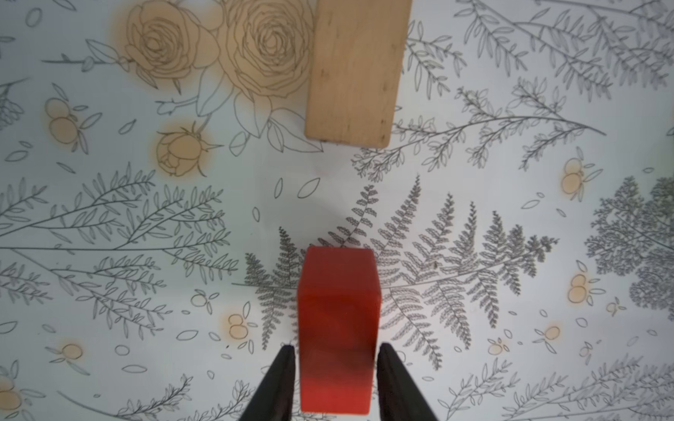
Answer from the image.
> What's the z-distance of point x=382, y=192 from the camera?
4.8 inches.
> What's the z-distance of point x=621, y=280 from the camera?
5.7 inches.
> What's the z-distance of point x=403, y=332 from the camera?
5.4 inches.
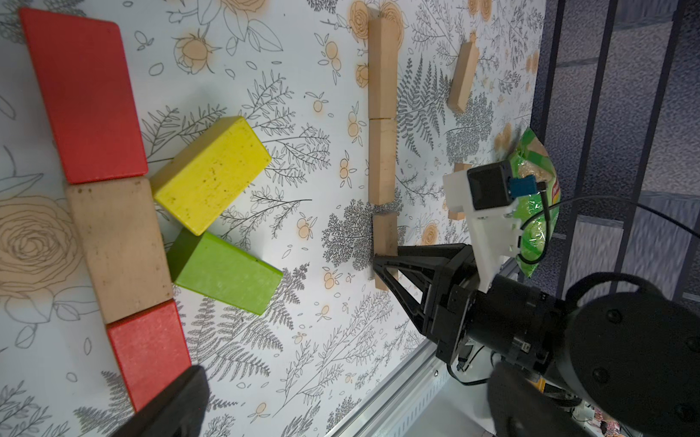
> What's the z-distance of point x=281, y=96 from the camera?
7.9 inches.
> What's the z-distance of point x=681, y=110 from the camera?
20.7 inches.
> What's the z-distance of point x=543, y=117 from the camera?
26.3 inches.
